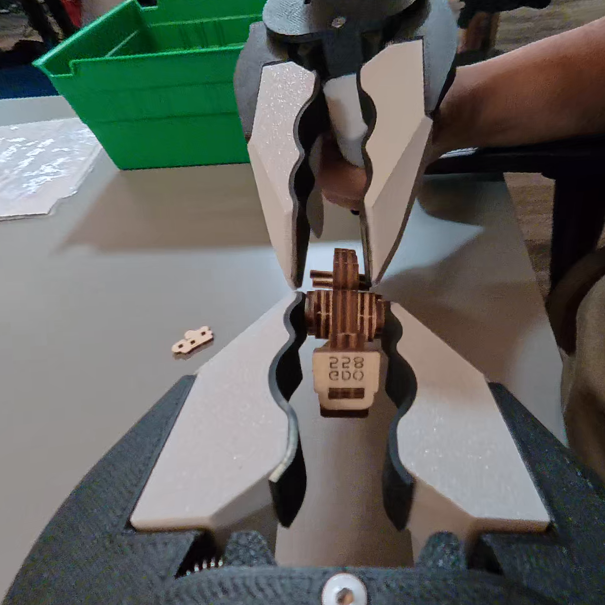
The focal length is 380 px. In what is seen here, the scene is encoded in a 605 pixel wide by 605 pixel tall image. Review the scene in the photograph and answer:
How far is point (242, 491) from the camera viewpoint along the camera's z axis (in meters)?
0.066

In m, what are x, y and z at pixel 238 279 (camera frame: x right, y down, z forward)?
(-0.046, -0.015, 0.306)

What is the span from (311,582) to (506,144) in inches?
13.66

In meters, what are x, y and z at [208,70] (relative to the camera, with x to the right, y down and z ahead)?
(-0.074, -0.191, 0.355)

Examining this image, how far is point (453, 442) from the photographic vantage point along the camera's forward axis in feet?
0.233

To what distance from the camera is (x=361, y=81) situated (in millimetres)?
159

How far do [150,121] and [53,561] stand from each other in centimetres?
41.3

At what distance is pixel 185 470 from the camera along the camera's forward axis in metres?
0.072

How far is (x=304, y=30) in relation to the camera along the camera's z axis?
0.175 metres

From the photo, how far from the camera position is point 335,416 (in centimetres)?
10.9

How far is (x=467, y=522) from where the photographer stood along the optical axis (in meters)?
0.057

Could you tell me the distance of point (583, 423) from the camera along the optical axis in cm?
15.6

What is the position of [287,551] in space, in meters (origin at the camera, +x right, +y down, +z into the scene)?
(-0.006, 0.116, 0.170)

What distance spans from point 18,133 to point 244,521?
0.659 m

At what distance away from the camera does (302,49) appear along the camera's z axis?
17.7 cm
